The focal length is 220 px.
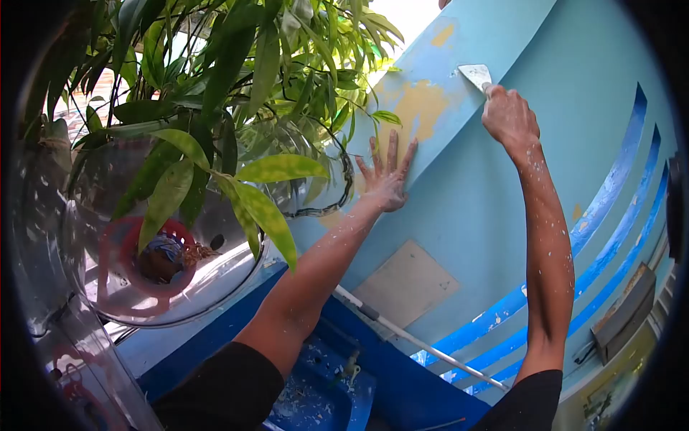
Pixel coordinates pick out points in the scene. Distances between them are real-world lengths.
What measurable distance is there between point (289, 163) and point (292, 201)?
0.037 meters

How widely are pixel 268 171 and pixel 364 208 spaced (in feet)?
0.858

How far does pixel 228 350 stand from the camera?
0.521ft

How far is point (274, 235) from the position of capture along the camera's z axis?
0.102 metres

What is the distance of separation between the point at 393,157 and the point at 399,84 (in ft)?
0.554

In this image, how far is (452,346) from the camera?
0.655 m

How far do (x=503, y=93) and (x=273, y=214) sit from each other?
0.336 metres

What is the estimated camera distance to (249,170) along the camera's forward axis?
11.2cm

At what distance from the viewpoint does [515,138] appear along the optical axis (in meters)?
0.212

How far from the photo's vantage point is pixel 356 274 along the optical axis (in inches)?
26.11

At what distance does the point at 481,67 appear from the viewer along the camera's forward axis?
13.29 inches

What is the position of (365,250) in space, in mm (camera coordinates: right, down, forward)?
(55, 125, 651)

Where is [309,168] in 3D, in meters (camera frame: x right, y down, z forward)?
(-0.023, -0.025, 0.133)

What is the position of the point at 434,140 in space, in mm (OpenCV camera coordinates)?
(188, -146, 431)

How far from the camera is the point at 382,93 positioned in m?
0.441

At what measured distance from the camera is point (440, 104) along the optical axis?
407mm
